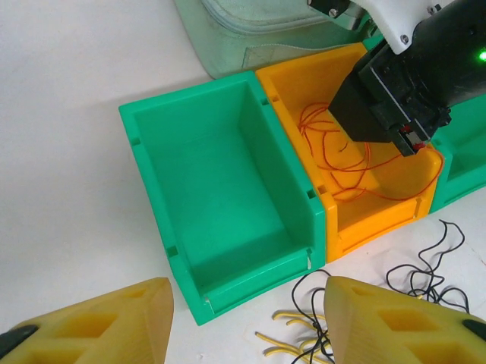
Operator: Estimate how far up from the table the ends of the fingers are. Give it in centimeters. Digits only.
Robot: 19.2
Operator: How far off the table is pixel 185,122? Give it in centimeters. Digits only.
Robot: 4.9
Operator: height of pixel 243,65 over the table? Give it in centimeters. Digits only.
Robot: 3.4
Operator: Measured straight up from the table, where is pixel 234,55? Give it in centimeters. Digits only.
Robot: 4.6
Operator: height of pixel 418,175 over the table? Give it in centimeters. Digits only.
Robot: 5.8
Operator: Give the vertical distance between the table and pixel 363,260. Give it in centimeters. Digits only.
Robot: 0.0
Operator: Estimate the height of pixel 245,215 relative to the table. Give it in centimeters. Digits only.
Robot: 0.0
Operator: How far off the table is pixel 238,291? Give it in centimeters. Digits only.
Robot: 4.2
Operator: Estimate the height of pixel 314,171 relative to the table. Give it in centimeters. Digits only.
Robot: 8.0
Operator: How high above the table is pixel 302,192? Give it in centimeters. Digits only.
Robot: 7.8
